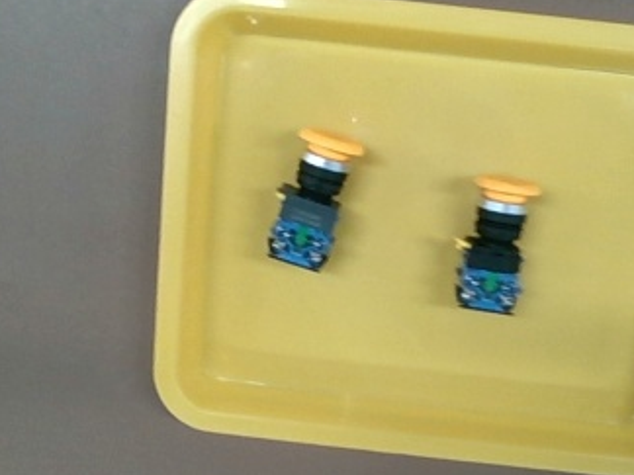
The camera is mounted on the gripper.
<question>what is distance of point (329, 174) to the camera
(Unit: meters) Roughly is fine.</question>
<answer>approx. 0.44m</answer>
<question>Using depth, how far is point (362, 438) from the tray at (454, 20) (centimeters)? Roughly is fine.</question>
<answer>approx. 25cm</answer>
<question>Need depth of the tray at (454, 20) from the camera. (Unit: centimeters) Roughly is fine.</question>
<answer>approx. 42cm</answer>
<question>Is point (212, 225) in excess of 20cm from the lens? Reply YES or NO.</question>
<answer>YES</answer>
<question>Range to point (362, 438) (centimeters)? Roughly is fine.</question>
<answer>approx. 46cm</answer>
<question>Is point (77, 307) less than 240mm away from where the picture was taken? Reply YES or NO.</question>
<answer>NO</answer>
